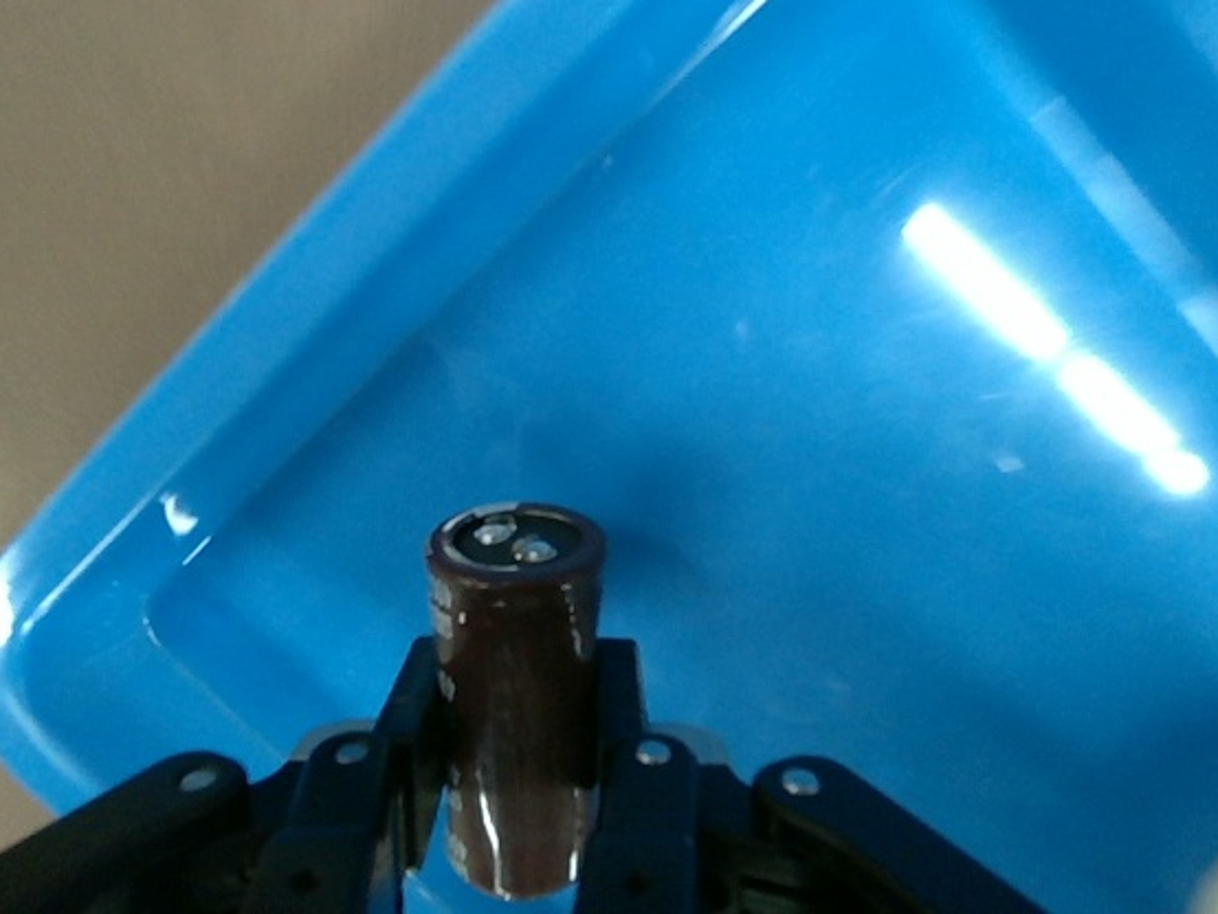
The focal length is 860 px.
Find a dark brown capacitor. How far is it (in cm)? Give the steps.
Position in the image: (515, 675)
Endpoints: (447, 701), (594, 701)
Size in pixels = 594 - 447 = 147 px
Actual size ≈ 2.4 cm
Depth = focal length × actual size / size in pixels = 860 × 2.4 / 147 = 14.0 cm
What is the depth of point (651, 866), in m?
0.088
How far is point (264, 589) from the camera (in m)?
0.189
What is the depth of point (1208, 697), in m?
0.171
